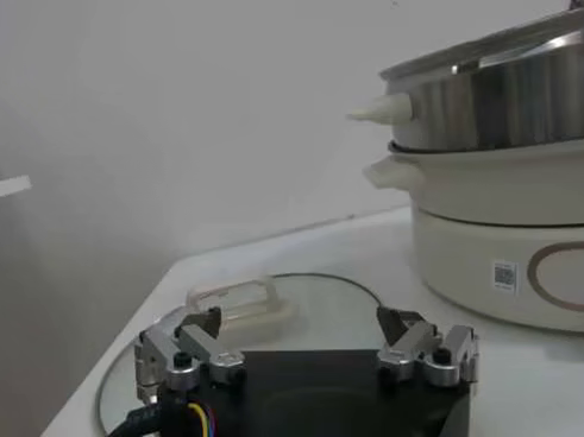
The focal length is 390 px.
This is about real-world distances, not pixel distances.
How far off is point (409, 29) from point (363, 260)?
0.378 meters

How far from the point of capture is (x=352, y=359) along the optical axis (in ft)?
0.524

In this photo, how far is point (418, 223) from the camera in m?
0.373

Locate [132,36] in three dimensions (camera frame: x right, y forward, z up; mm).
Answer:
(-254, 616, 290)

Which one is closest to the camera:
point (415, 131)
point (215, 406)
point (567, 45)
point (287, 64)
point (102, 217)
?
point (215, 406)

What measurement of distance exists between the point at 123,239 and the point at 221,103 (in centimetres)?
30.5

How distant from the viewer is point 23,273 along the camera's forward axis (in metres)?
0.719

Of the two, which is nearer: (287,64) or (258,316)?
(258,316)

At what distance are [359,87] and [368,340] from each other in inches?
17.41

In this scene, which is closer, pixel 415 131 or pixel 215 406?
pixel 215 406

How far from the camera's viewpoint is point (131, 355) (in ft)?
1.309

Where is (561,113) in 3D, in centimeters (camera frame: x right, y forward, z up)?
(16.0, 23.9, 6.2)

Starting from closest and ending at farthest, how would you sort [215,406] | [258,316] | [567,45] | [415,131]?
[215,406] < [567,45] < [415,131] < [258,316]

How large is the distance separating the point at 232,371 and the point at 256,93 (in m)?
0.566

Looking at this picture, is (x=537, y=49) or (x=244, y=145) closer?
(x=537, y=49)

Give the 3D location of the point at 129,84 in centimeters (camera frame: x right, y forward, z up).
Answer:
(-26.8, 63.5, 21.9)

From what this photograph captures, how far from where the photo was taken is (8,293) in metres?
0.730

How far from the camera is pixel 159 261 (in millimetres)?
720

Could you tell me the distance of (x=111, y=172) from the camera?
672 millimetres

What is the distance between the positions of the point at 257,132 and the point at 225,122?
0.056m

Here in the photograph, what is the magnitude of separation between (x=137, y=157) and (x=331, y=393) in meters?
0.622

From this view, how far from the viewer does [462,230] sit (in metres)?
0.312

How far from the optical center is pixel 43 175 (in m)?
0.670
